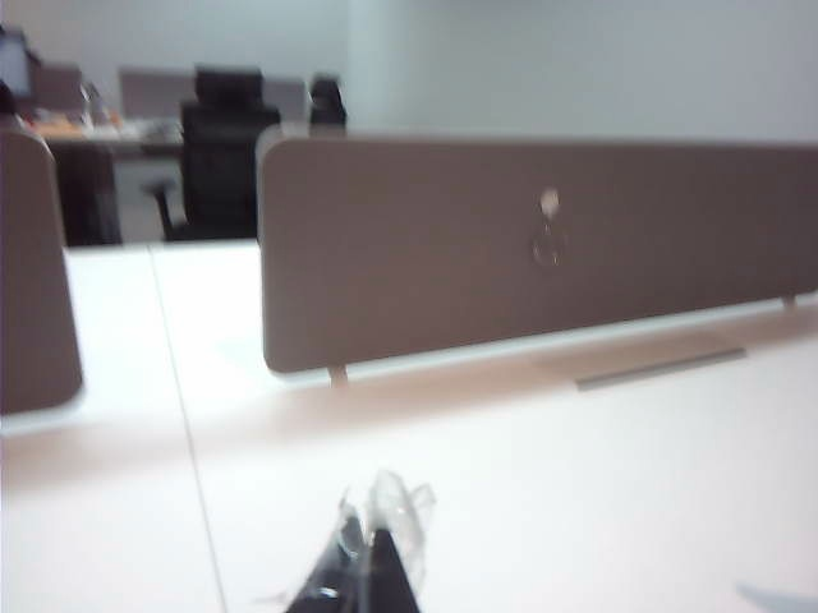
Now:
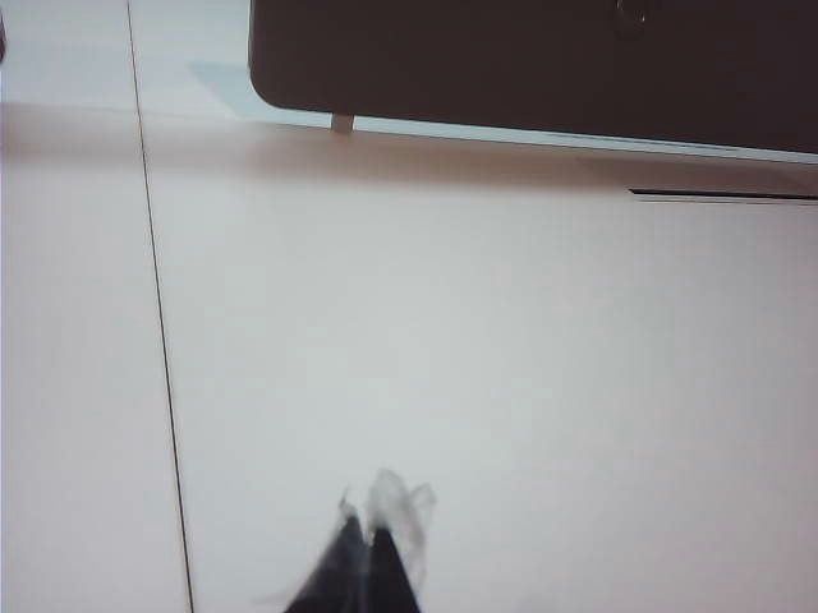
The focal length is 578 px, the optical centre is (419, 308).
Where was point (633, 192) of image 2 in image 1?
[577, 382]
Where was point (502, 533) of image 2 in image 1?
out of view
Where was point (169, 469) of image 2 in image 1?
out of view
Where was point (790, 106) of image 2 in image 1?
[698, 278]
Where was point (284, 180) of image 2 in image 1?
[300, 447]
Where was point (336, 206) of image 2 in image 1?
[342, 463]
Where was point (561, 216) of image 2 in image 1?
[520, 427]
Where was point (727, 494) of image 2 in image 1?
out of view
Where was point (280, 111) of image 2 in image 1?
[288, 376]
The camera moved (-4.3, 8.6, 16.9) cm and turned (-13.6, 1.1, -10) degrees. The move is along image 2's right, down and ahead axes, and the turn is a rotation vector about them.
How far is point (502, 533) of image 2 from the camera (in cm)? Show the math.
In image 1: out of view, so can't triangulate
Estimated depth ≈ 27.0 cm
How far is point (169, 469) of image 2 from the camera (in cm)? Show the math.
In image 1: out of view, so can't triangulate
Estimated depth ≈ 25.9 cm
